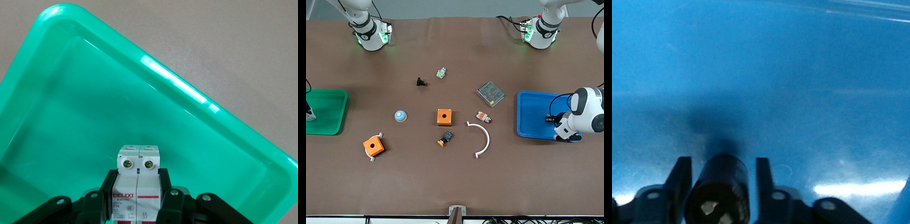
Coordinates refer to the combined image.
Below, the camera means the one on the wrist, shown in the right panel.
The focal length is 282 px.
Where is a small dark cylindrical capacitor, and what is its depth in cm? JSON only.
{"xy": [719, 208], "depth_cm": 13.2}
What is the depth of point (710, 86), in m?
0.151
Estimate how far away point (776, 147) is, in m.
0.174
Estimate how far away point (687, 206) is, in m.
0.135
